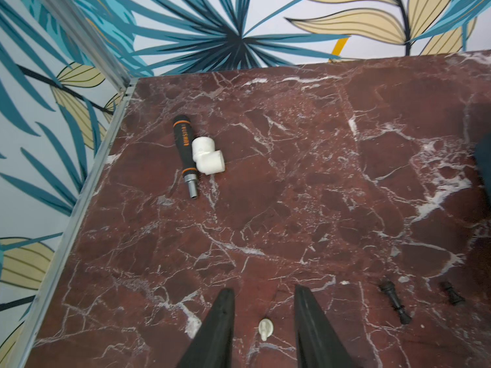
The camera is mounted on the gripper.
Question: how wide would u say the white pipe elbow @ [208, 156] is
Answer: Close to 4.9 centimeters.

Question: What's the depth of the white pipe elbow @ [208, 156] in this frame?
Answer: The camera is 35.8 centimeters from the white pipe elbow @ [208, 156].

